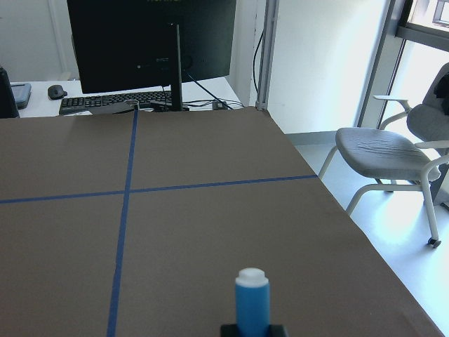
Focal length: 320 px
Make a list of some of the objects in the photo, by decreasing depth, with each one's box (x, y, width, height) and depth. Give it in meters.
- gray office chair: [319, 63, 130, 185]; 1.643 m
- black computer mouse: [48, 85, 19, 15]; 1.353 m
- black keyboard: [59, 91, 112, 23]; 1.297 m
- white desk: [19, 77, 220, 40]; 1.273 m
- black monitor: [67, 0, 169, 110]; 0.985 m

